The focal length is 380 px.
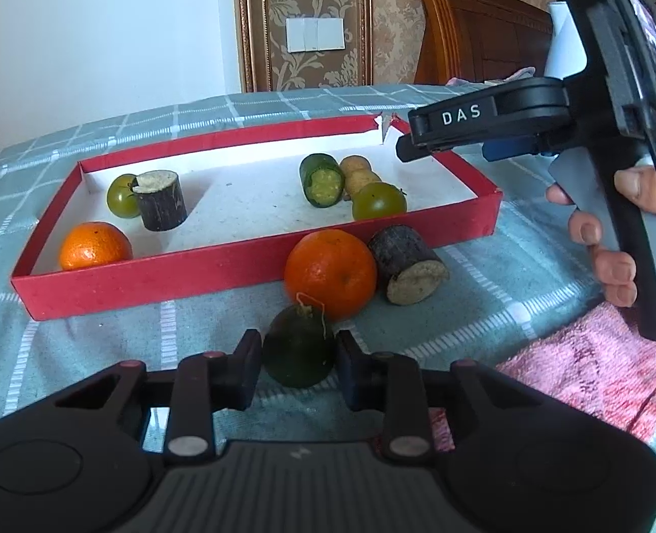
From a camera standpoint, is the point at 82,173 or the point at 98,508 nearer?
the point at 98,508

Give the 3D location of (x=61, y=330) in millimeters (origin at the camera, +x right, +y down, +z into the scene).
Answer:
(-146, 38, 169)

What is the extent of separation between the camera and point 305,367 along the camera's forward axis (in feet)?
0.44

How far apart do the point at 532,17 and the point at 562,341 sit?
181.6 cm

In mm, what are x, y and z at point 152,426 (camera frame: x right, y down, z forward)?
(-70, 66, 132)

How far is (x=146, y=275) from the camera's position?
17.5 cm

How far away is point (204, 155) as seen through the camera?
0.32m

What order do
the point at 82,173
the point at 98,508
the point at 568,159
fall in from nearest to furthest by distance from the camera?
the point at 98,508
the point at 568,159
the point at 82,173

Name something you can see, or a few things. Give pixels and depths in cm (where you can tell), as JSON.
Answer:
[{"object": "upright bark-skinned stub", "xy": [160, 199], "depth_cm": 23.1}, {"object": "dry stem", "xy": [322, 309]}, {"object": "pink fuzzy cloth", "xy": [604, 372], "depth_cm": 13.4}, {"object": "smaller orange", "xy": [95, 245], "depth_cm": 17.0}, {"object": "smooth green tomato", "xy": [121, 194], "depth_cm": 23.8}]

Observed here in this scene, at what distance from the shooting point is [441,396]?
0.309 feet

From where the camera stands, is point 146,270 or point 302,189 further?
point 302,189

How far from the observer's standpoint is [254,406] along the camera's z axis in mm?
145

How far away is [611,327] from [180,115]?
57.1 centimetres

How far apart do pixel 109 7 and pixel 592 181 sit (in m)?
0.89

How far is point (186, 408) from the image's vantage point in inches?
2.84

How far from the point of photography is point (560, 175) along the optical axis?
17.7 centimetres

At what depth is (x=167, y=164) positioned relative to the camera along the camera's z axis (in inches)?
12.36

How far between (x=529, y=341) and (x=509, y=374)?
4.4 cm
